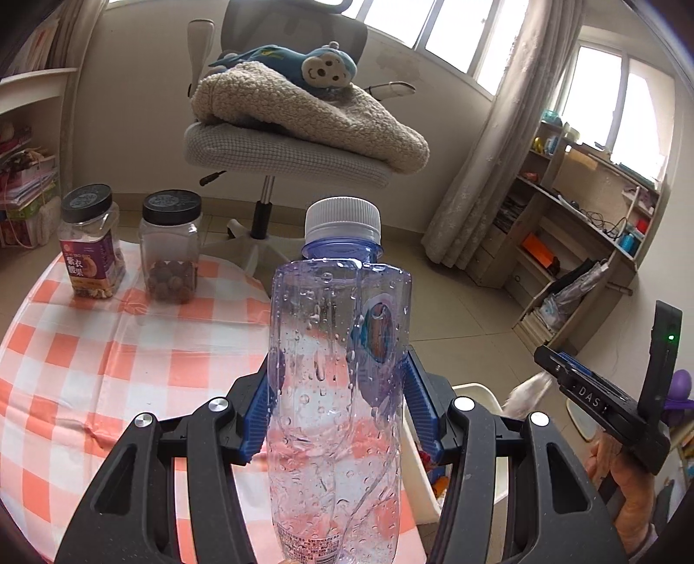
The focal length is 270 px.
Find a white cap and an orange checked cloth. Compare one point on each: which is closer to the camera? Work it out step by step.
White cap: pixel (341, 216), depth: about 11.1 cm
Orange checked cloth: pixel (129, 372), depth: about 25.2 cm
Comparison: 11.1 < 25.2
Closer: white cap
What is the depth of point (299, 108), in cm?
39.7
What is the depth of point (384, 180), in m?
0.568
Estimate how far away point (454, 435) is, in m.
0.067
